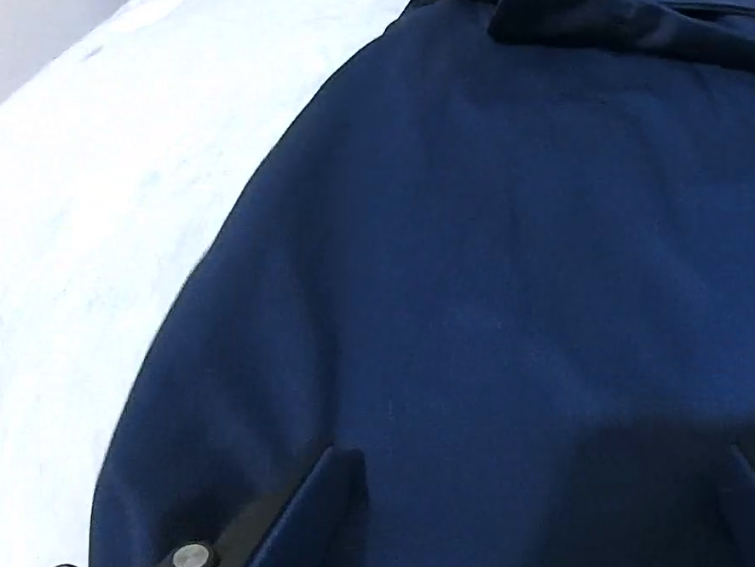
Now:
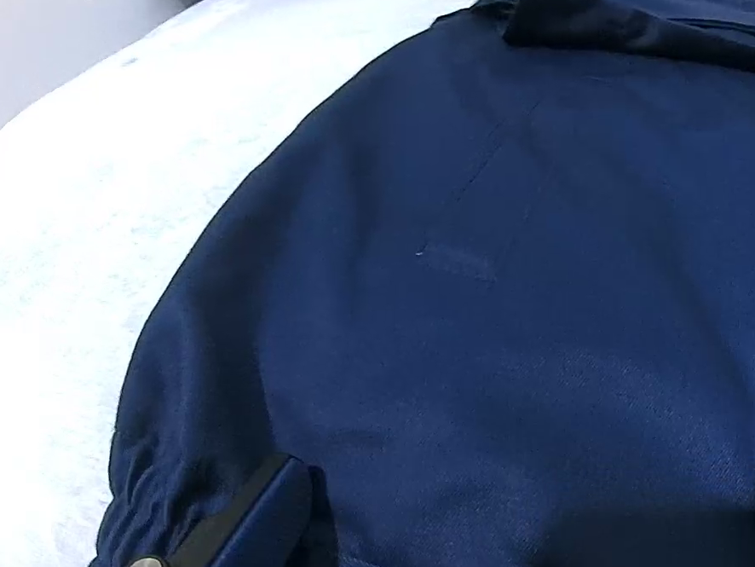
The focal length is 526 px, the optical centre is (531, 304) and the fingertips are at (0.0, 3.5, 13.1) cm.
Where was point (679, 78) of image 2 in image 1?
[694, 90]
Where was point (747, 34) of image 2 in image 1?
out of view
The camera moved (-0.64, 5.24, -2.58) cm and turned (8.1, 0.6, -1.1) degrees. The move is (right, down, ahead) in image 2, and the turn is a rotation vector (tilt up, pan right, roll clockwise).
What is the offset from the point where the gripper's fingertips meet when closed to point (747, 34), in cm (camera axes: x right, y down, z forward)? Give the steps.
Same point in image 1: out of view, so can't triangulate
Depth ≈ 24.4 cm
Right of the camera ≈ 11.9 cm
Down from the camera ≈ -14.8 cm
From the fingertips = (right, down, depth) - fingertips = (11.9, -14.8, 24.4) - (0.0, 3.5, 13.1) = (11.9, -18.3, 11.3) cm
Between the fingers? no
